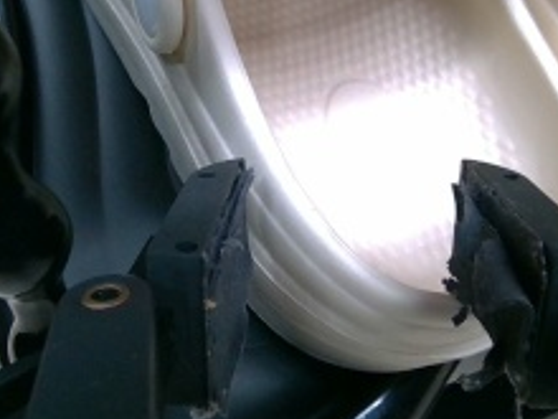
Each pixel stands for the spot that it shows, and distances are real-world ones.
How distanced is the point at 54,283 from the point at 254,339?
80mm

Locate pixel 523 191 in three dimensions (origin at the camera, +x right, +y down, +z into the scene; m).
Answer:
(0.042, -0.003, 0.093)

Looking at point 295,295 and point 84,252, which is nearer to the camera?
point 295,295

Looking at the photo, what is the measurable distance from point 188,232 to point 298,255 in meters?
0.04

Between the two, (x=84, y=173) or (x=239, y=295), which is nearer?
(x=239, y=295)

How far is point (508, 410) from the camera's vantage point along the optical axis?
237 millimetres

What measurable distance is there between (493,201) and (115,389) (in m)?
0.07

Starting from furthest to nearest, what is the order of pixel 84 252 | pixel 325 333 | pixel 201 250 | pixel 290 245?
pixel 84 252 > pixel 325 333 > pixel 290 245 > pixel 201 250

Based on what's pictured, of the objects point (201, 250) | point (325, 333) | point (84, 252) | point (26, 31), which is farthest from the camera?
point (26, 31)

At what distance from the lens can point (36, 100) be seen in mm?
167

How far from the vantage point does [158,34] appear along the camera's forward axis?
0.12 meters

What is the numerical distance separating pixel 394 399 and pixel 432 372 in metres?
0.01

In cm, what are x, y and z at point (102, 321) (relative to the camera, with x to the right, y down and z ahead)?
(-2.0, 1.3, 6.6)

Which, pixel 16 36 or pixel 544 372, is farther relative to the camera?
pixel 16 36

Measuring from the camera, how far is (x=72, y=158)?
16.2 cm

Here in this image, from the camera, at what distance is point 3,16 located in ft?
0.56

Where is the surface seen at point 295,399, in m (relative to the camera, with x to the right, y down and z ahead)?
(0.004, 0.047, 0.139)

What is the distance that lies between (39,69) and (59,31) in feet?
0.05

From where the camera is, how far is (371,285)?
12.1 centimetres

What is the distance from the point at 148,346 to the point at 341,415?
8.8cm

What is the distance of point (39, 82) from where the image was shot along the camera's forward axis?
0.17 metres

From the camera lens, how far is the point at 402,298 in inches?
4.38

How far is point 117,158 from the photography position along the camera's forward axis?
16.4 cm
